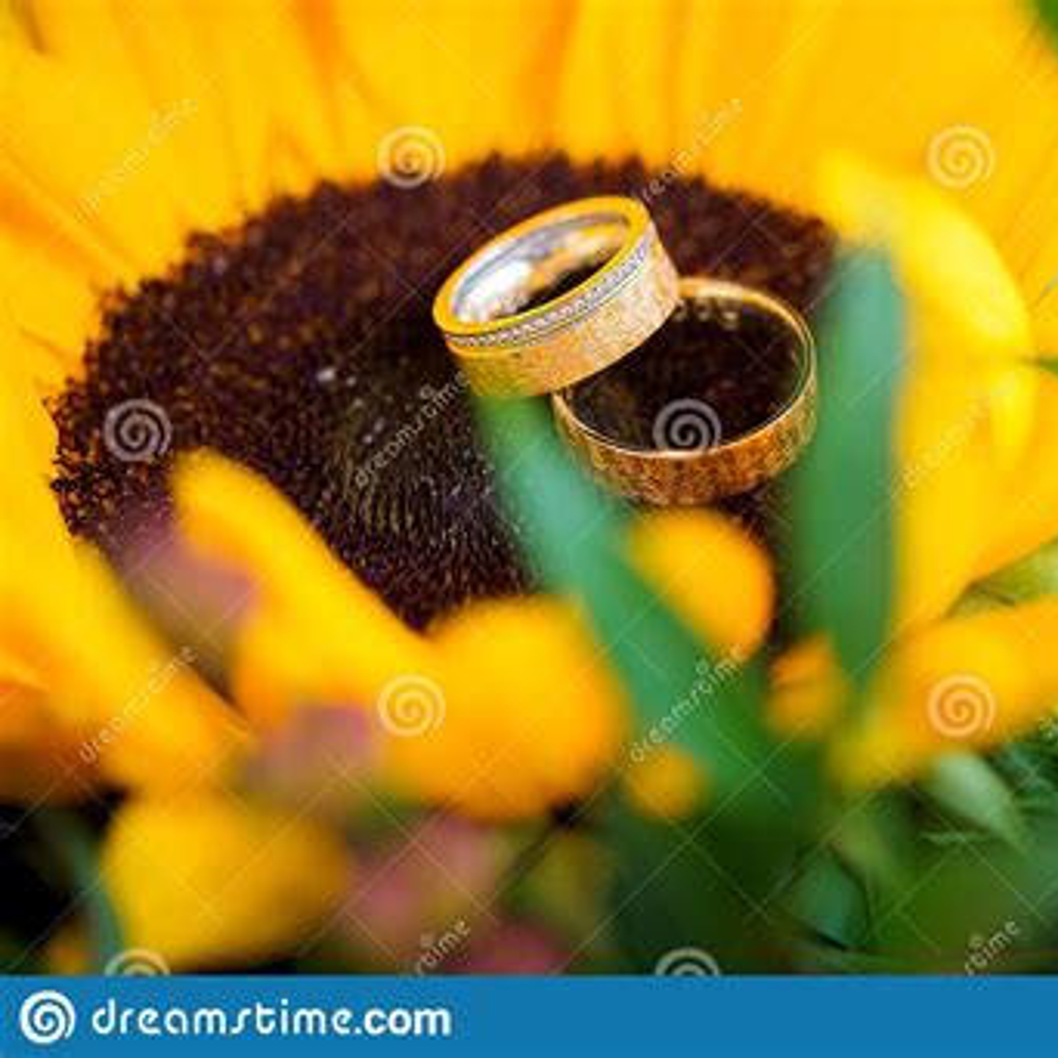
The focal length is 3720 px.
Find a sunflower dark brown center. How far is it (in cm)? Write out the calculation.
Pixel: (369, 363)
Edge pixels: (60, 456), (827, 233)
Apparent size = sqrt((827 - 60)^2 + (456 - 233)^2) = 799 px
Physical size: about 6.9 cm
Distance from the camera = focal length * physical size / apparent size = 3720 * 6.9 / 799 = 32.1 cm
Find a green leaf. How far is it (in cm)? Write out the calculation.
Pixel: (663, 700)
Edge pixels: (533, 403), (756, 966)
Apparent size = sqrt((756 - 533)^2 + (966 - 403)^2) = 606 px
Physical size: about 5.1 cm
Distance from the camera = focal length * physical size / apparent size = 3720 * 5.1 / 606 = 31.3 cm
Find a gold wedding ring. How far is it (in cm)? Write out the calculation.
Pixel: (697, 425)
Edge pixels: (604, 484), (812, 338)
Apparent size = sqrt((812 - 604)^2 + (484 - 338)^2) = 254 px
Physical size: about 2.1 cm
Distance from the camera = focal length * physical size / apparent size = 3720 * 2.1 / 254 = 30.8 cm
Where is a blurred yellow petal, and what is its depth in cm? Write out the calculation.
Pixel: (945, 378)
Edge pixels: (920, 180), (957, 595)
Apparent size = sqrt((957 - 920)^2 + (595 - 180)^2) = 417 px
Physical size: about 3.4 cm
Distance from the camera = focal length * physical size / apparent size = 3720 * 3.4 / 417 = 30.3 cm
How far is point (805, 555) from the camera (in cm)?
31.1
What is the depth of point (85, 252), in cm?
31.8
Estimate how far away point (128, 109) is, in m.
0.319
